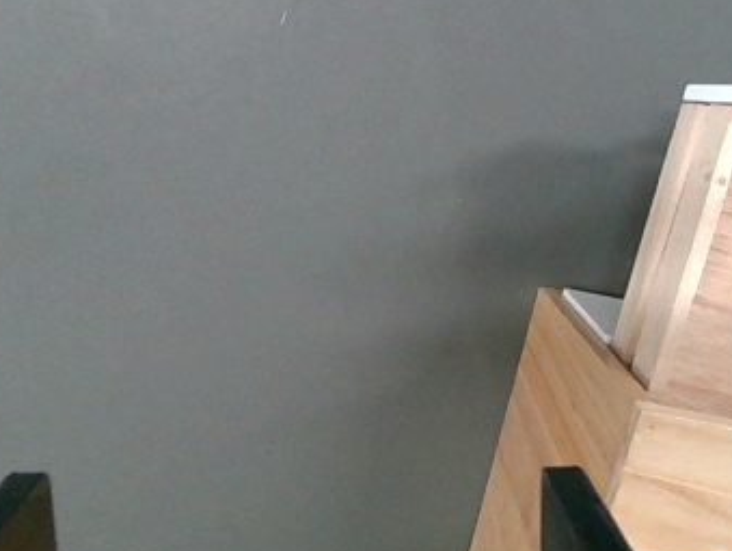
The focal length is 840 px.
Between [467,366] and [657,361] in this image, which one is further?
[467,366]

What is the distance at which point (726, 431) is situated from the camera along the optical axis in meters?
0.391

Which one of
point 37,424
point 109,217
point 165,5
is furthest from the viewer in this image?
point 37,424

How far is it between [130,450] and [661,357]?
387 mm

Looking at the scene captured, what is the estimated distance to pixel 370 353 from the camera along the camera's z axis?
1.976ft

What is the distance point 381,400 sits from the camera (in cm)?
61.2

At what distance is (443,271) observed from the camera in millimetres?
587

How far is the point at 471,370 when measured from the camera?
60.7 centimetres

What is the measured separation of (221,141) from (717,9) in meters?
0.342

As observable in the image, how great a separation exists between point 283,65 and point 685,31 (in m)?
0.268

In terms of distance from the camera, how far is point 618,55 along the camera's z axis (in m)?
0.550

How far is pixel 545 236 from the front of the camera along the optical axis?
58.2cm

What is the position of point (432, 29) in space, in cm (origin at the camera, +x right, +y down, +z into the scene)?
(4.4, -16.3, 54.3)

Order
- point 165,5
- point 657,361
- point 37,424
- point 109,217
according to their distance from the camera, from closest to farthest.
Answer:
1. point 657,361
2. point 165,5
3. point 109,217
4. point 37,424

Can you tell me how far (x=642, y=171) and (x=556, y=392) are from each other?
0.170 m

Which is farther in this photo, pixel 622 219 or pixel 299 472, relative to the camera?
pixel 299 472

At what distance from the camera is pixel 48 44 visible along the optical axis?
21.30 inches

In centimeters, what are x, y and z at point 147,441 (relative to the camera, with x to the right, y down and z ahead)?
(-15.9, 12.0, 61.8)

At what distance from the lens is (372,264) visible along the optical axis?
585mm

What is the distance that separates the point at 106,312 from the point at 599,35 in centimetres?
38.7

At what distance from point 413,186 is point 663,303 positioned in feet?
0.663

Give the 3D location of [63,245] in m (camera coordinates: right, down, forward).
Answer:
(-0.210, -0.021, 0.578)
